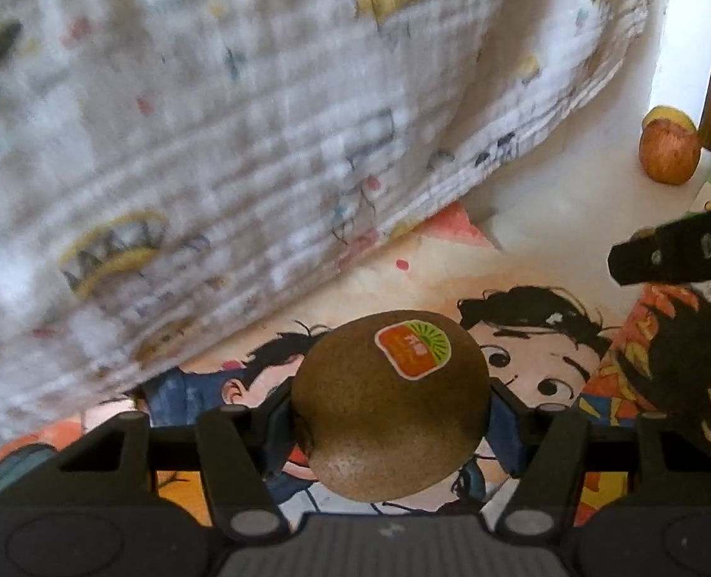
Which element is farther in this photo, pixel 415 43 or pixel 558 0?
pixel 558 0

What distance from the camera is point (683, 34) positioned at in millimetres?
367

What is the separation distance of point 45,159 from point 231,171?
0.205 feet

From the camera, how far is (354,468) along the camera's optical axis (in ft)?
0.375

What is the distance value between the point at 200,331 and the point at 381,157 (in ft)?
0.334

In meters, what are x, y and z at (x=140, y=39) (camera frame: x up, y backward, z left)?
(0.066, -0.105, 0.060)

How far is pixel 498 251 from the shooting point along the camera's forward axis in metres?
0.279

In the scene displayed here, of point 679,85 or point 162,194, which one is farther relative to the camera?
point 679,85

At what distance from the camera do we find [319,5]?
5.13 inches

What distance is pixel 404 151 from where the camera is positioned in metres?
0.193

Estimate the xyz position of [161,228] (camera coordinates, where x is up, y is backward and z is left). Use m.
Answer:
(0.019, -0.142, 0.063)

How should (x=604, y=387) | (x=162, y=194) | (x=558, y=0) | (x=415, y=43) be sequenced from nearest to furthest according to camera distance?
(x=162, y=194) < (x=415, y=43) < (x=604, y=387) < (x=558, y=0)

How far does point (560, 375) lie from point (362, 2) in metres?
0.184

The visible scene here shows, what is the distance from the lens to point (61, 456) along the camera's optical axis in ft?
0.241

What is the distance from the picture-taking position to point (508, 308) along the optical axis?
24.6 cm

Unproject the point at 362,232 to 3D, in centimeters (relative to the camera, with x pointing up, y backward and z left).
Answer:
(2.5, -21.3, -0.3)

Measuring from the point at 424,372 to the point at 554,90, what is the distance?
21.7cm

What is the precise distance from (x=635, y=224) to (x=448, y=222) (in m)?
0.167

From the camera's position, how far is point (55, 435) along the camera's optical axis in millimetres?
172

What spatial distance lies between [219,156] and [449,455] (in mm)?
113

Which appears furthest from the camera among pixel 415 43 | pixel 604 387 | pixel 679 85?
pixel 679 85

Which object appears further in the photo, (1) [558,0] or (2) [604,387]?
(1) [558,0]

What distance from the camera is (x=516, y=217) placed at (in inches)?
12.31
